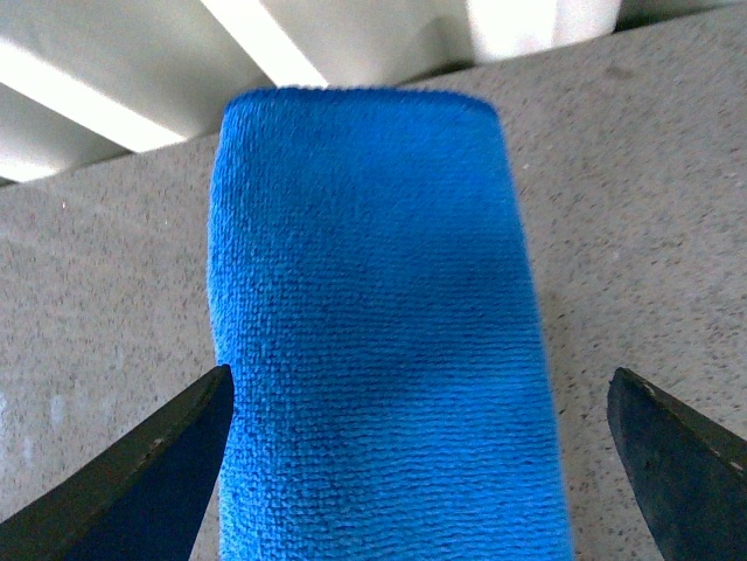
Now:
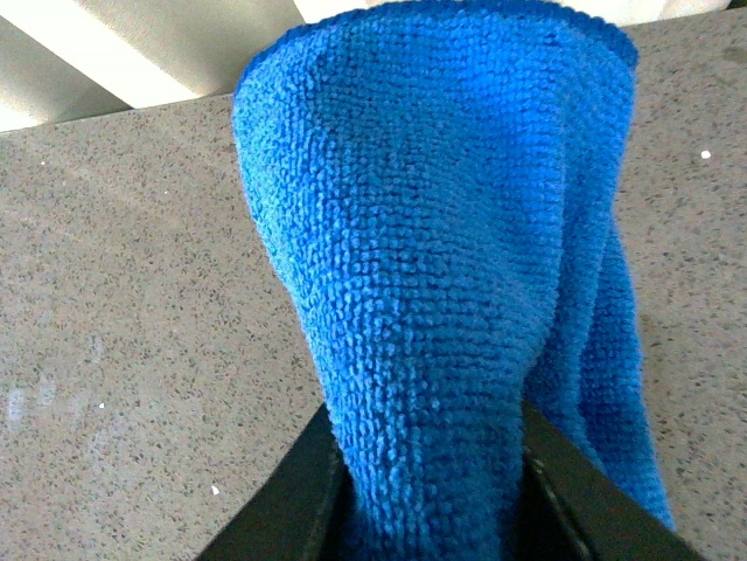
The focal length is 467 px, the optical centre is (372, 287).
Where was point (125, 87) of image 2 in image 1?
[126, 136]
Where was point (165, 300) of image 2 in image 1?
[171, 312]
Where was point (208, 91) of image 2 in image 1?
[194, 134]
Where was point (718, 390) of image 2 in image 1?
[611, 349]
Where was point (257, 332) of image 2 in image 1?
hidden
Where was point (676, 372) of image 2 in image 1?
[578, 337]
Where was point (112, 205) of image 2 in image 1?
[123, 235]
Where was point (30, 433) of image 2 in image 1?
[71, 430]
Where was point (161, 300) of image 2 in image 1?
[169, 312]
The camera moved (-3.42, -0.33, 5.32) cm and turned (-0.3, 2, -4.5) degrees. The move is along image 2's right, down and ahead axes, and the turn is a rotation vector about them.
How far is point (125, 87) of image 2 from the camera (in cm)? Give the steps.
In image 1: (126, 136)
Lens distortion: small
With the camera's turn undone = (126, 136) rotated by (0.3, -2, 4.5) degrees = (117, 111)
Disparity in y = 111 − 87 = 24 px
Pixels from centre = 111 − 287 = -176 px
Depth = (focal length × move down − pixels from centre × move ahead) / disparity = (467 × (-0.33) − (-176) × 5.32) / 24 = (-154.11 − (-936.32)) / 24 = 782.21 / 24 = 32.6 cm
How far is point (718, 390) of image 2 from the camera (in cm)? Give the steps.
In image 1: (611, 349)
Lens distortion: small
With the camera's turn undone = (611, 349) rotated by (0.3, -2, 4.5) degrees = (585, 363)
Disparity in x = 585 − 718 = -133 px
Pixels from centre = 585 − 372 = 213 px
Depth = (focal length × move right − pixels from centre × move ahead) / disparity = (467 × (-3.42) − 213 × 5.32) / (-133) = (-1597.14 − 1133.16) / (-133) = -2730.3 / (-133) = 20.5 cm
